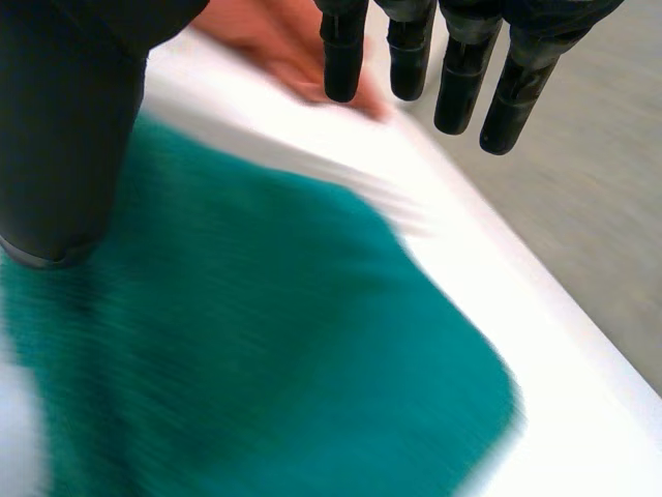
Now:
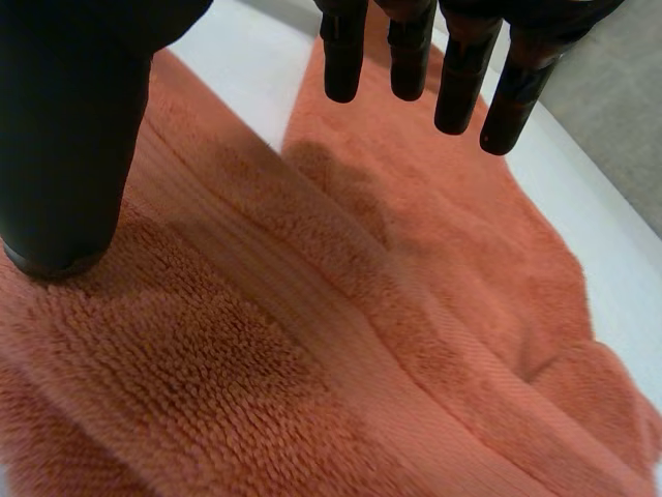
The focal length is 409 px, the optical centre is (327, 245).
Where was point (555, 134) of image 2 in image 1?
[420, 146]
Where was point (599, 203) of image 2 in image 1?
[460, 211]
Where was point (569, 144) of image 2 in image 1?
[434, 155]
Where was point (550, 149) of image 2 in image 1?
[413, 162]
